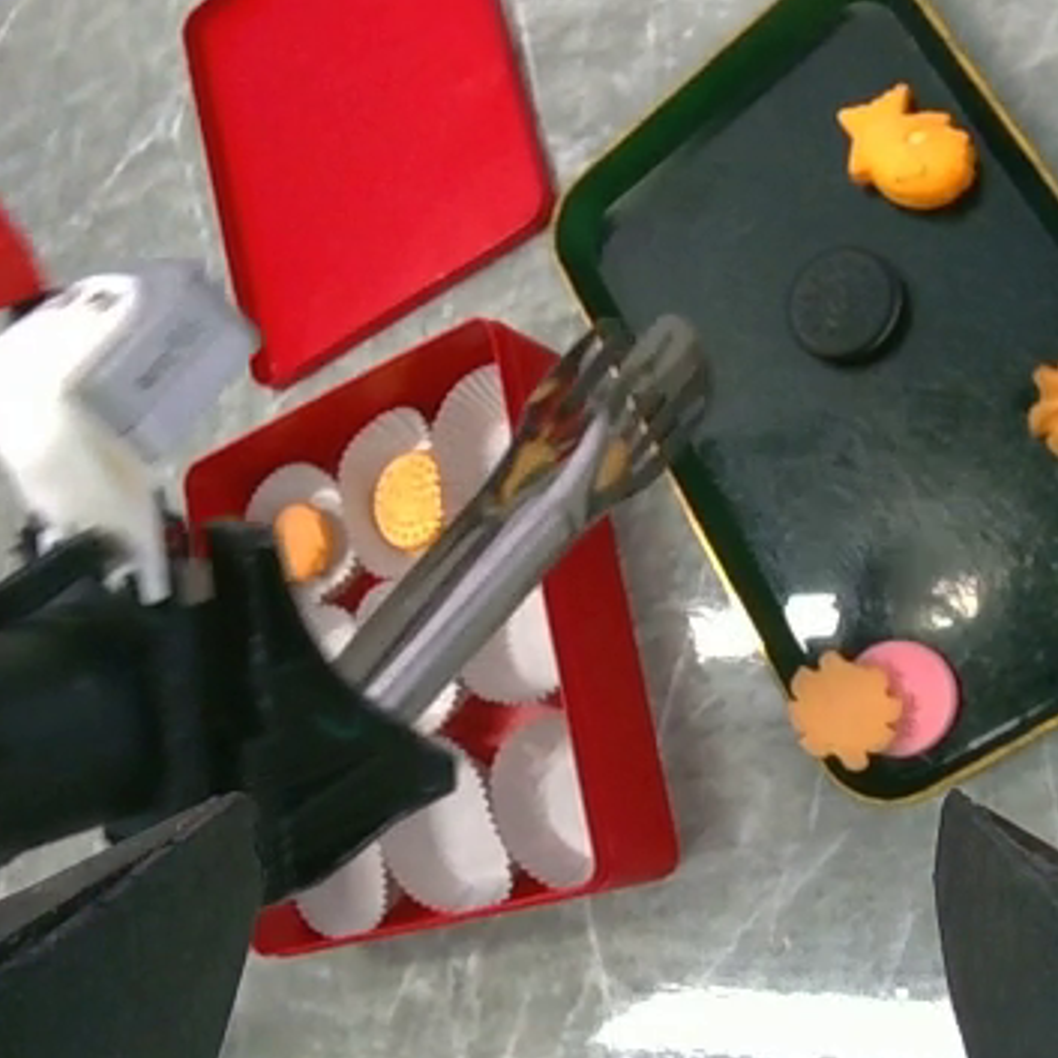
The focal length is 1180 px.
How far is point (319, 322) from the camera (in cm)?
62.9
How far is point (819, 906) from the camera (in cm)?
47.5
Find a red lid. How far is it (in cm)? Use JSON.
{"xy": [379, 166], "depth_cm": 61.5}
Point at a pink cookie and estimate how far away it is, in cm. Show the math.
Pixel: (918, 672)
Endpoints: (898, 638), (929, 747)
Span in pixels = √((929 − 898)² + (747 − 638)²) = 113 px
Physical span ≈ 4.4 cm
Distance from the camera = focal length × physical span ÷ span in pixels = 1180 × 4.4 ÷ 113 = 45.9 cm
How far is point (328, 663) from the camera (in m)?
0.307
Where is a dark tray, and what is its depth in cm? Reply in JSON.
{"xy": [879, 502], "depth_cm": 46.8}
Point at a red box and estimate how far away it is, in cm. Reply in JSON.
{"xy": [603, 696], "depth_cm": 48.7}
